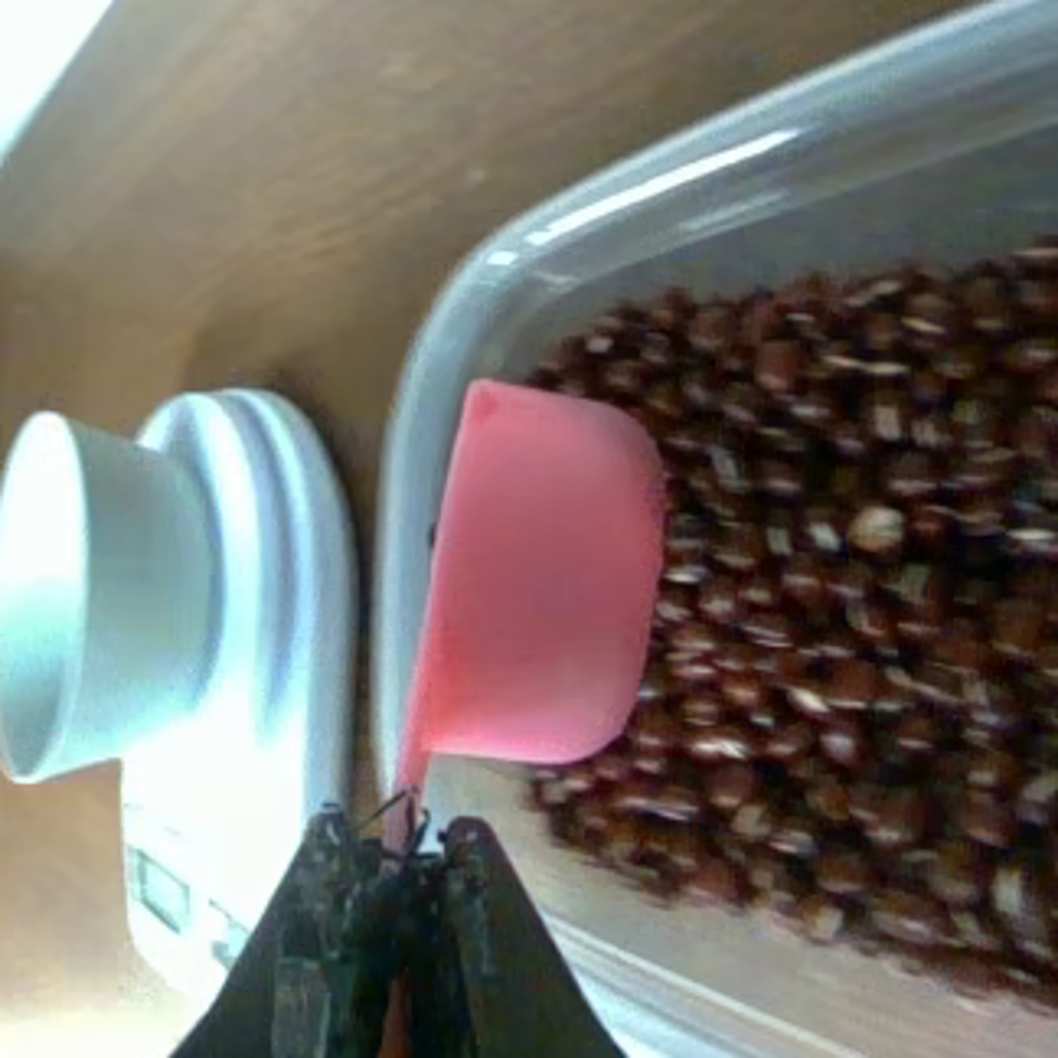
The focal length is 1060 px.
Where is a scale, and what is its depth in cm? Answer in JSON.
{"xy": [174, 579], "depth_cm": 32.1}
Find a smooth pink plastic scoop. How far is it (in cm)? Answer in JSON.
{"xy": [550, 514], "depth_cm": 12.1}
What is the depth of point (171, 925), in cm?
39.9
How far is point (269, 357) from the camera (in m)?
0.415
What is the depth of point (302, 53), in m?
0.415
